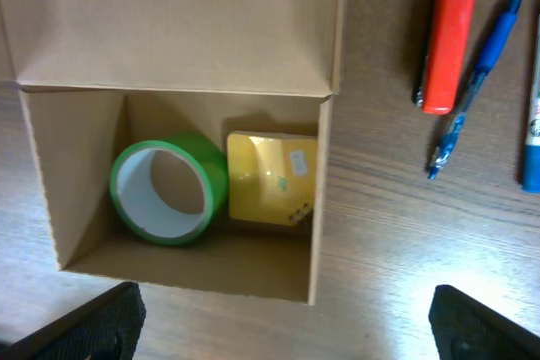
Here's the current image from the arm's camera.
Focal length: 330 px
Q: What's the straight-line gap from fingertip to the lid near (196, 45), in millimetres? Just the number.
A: 143
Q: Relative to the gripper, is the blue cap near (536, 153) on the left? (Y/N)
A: N
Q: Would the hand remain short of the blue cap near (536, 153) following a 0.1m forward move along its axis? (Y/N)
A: Y
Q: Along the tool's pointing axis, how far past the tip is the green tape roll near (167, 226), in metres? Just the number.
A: 0.176
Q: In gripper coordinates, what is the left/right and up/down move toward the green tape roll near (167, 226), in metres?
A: 0.110 left, 0.089 down
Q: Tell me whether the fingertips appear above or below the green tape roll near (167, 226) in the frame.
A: below
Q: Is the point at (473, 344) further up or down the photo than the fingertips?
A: down
